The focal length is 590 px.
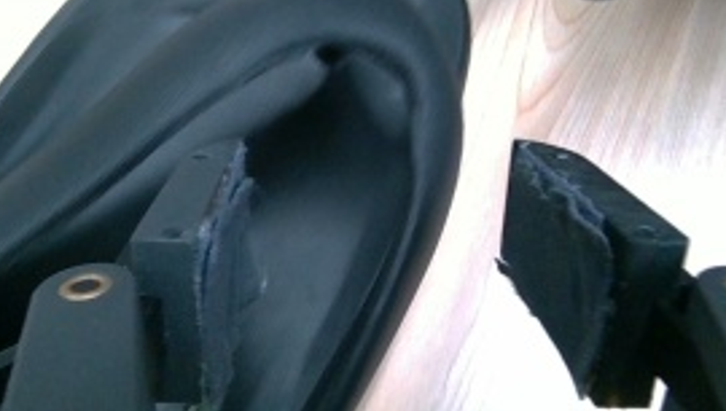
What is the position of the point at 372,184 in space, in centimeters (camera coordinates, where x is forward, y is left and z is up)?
(16.5, -0.2, 0.6)

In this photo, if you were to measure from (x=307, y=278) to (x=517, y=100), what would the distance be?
10.0cm

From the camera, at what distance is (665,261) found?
7.5 centimetres

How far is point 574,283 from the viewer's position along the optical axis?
8.6 cm

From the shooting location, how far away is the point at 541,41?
8.49 inches

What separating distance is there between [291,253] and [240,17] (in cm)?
7.0

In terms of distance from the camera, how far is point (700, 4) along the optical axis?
24.4 cm

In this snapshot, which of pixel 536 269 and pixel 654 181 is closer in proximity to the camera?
pixel 536 269

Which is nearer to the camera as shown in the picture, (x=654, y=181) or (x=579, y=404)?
(x=579, y=404)

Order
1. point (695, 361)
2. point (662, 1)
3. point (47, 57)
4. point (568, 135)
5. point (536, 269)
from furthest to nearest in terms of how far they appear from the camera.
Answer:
point (662, 1)
point (568, 135)
point (47, 57)
point (536, 269)
point (695, 361)

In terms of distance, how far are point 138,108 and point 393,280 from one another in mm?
86

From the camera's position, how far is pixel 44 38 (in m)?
0.159

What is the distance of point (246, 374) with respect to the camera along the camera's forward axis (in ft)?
0.459

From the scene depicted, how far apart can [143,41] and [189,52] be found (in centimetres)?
7.2

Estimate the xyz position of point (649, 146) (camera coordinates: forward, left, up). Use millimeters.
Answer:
(214, -101, 21)

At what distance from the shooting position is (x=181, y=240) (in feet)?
0.237

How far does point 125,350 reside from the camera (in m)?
0.060

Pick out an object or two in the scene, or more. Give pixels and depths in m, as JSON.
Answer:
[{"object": "sandal", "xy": [154, 84], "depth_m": 0.103}]
